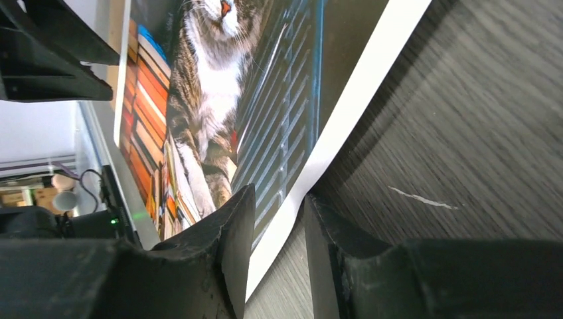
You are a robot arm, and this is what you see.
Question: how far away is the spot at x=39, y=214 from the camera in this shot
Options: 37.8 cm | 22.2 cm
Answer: 37.8 cm

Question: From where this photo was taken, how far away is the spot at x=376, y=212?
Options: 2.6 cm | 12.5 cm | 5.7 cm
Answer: 12.5 cm

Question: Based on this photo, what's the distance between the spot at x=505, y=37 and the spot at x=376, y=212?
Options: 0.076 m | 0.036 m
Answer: 0.076 m

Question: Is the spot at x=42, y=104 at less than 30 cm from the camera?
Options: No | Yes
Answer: No

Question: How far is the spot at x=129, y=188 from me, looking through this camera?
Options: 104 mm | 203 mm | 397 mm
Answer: 397 mm

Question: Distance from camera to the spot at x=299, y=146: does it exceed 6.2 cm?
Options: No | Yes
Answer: Yes

